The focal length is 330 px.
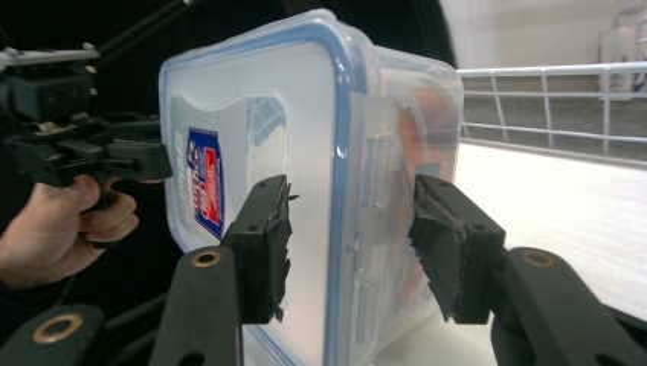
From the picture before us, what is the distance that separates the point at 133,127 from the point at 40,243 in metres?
0.122

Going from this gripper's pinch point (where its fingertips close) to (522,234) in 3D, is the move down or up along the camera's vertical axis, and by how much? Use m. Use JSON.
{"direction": "down", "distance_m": 0.051}

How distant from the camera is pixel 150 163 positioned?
0.222m

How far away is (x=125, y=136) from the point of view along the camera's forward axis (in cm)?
26.8

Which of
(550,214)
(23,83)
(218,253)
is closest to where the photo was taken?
(218,253)

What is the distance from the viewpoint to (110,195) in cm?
28.4

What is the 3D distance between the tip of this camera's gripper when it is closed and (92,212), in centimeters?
26.3

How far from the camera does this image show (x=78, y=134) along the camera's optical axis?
0.253 m

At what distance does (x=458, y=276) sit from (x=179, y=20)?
1210 millimetres

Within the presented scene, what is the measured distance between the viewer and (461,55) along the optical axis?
1.700 meters

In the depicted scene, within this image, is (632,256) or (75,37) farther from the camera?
(75,37)

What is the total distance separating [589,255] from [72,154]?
0.454 meters

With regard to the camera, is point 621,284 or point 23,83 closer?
point 23,83

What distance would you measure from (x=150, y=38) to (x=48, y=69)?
89.6 centimetres

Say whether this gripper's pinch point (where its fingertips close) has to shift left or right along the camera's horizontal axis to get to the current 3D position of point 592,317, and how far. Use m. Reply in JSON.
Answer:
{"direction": "right", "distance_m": 0.035}

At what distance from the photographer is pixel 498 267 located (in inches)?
2.91

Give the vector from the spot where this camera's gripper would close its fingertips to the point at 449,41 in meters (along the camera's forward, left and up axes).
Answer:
(1.559, -0.632, 0.720)

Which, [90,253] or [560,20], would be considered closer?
[90,253]

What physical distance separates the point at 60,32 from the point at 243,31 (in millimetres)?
534

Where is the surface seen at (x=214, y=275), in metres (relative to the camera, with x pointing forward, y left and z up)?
(0.063, 0.021, -0.018)

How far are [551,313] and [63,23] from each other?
47.91 inches

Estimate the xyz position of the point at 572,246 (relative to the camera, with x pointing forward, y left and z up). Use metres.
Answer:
(0.337, -0.256, -0.065)

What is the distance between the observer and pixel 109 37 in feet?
3.159

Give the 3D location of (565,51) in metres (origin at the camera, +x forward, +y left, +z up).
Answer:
(1.346, -0.992, 0.539)

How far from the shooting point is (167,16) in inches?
40.21

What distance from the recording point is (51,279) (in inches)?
11.94

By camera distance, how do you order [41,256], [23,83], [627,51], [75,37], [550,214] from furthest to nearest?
1. [627,51]
2. [75,37]
3. [550,214]
4. [41,256]
5. [23,83]
